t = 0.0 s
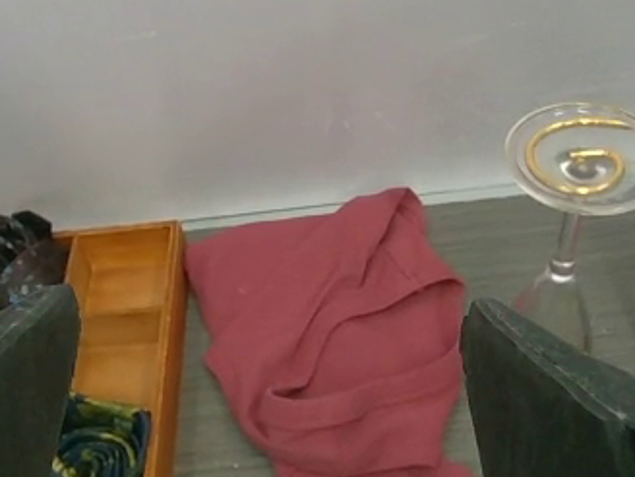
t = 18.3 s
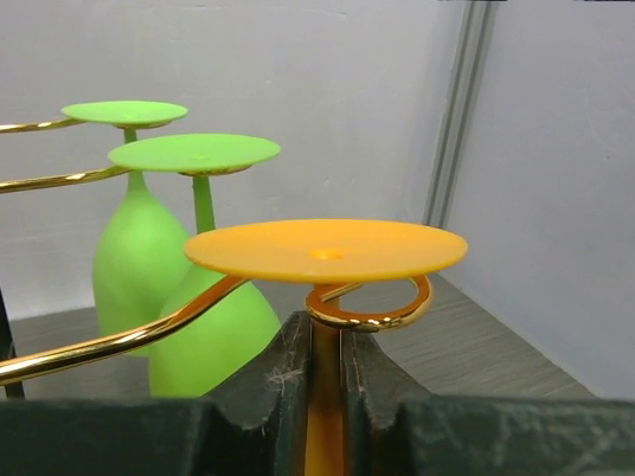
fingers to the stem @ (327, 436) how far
4.3 centimetres
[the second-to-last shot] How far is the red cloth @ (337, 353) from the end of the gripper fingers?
41.1 centimetres
